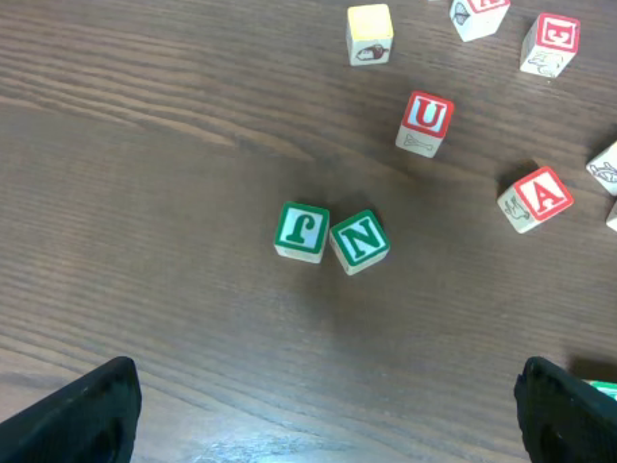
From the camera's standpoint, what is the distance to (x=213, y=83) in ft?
1.125

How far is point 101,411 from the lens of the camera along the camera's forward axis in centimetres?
8.3

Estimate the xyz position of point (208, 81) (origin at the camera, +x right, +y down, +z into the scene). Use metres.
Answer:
(-0.078, -0.117, 0.344)

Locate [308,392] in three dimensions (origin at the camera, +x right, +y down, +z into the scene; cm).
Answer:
(0.0, 10.2, 28.0)

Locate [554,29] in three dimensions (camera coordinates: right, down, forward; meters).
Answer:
(0.178, -0.147, 0.309)

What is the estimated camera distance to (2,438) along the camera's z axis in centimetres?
6.4

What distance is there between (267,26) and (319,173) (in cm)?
13.6

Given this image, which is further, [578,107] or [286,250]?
[578,107]

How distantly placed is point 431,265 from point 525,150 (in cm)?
11.5

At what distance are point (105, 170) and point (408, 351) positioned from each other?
25.0cm

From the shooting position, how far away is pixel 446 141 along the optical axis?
322 millimetres

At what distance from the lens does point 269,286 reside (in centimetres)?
29.9

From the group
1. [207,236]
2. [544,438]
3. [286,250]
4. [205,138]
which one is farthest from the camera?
[205,138]

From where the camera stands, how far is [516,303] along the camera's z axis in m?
0.288

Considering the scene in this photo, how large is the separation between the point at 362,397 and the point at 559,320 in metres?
0.140

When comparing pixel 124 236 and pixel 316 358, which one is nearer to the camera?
pixel 316 358

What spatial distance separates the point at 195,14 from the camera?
14.24 inches

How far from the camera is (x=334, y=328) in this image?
0.289 meters

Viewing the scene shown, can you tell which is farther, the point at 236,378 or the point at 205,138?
the point at 205,138

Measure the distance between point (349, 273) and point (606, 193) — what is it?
196 mm

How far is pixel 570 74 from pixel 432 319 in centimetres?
22.3

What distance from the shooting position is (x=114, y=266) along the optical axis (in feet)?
1.008

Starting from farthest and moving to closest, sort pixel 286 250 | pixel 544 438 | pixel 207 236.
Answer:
pixel 207 236 > pixel 286 250 > pixel 544 438
